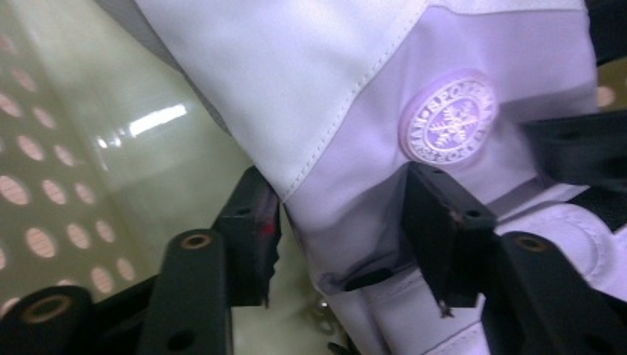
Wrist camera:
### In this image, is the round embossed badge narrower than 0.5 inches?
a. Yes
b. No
b. No

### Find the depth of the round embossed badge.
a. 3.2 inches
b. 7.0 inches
a. 3.2 inches

